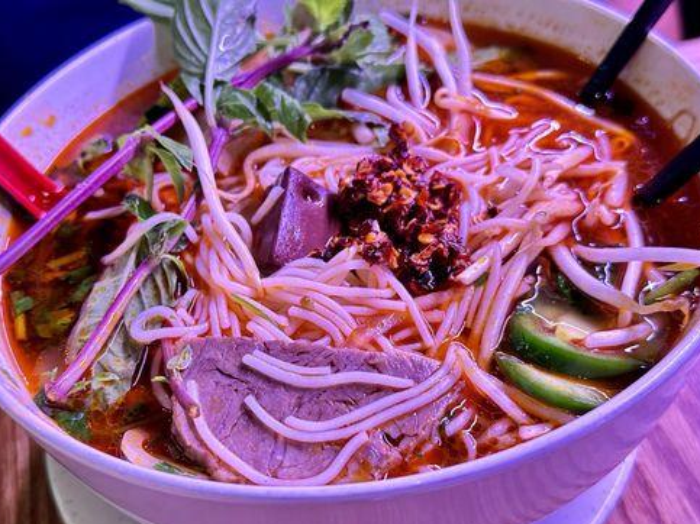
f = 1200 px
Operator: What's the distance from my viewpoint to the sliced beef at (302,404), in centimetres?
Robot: ~31.5 cm
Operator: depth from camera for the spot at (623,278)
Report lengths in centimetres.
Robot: ~33.7 cm
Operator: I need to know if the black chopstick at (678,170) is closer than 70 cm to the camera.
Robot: yes
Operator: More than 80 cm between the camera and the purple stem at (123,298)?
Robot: no
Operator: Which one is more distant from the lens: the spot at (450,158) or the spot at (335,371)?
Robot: the spot at (450,158)
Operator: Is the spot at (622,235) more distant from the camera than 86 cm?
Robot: no
